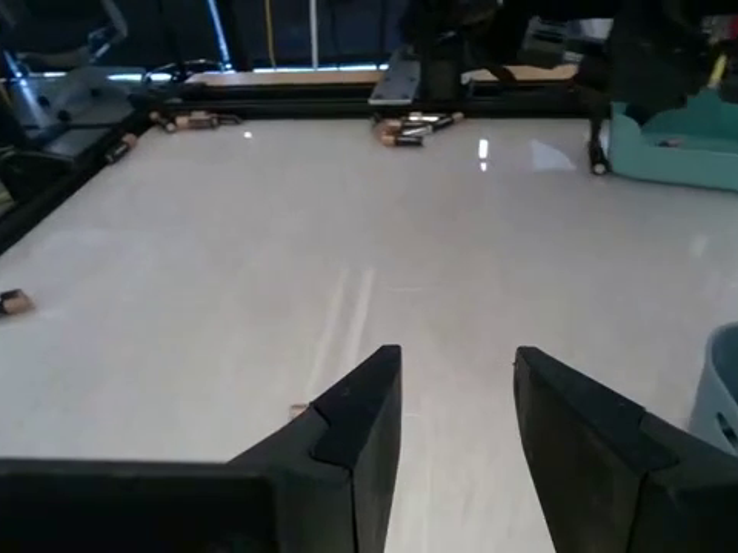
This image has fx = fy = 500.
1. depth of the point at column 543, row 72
about 61 centimeters
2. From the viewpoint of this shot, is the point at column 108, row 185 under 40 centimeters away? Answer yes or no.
no
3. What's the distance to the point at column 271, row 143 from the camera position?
about 56 centimeters
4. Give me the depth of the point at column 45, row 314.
about 38 centimeters
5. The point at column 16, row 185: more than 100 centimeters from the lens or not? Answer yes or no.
no
